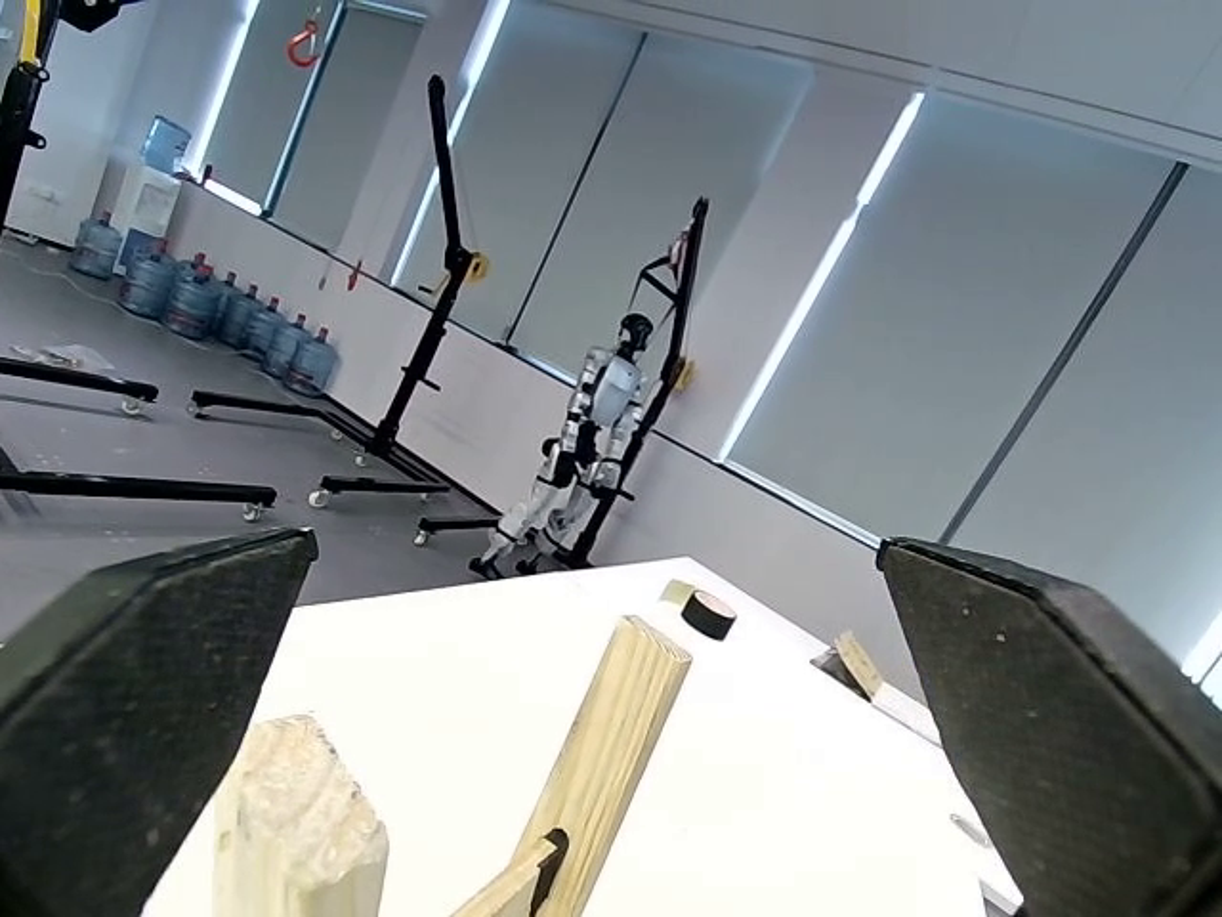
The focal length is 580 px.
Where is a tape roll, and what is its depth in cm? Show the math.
Position in the image: (707, 612)
Endpoints: (686, 602), (730, 628)
Size in the image = sqrt((730 - 686)**2 + (628 - 602)**2) = 51 px
True size ~ 8.9 cm
Distance = focal length * true size / size in the image = 580 * 8.9 / 51 = 101.2 cm
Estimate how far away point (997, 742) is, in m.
0.07
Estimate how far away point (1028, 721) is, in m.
0.06
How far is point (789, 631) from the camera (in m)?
1.32
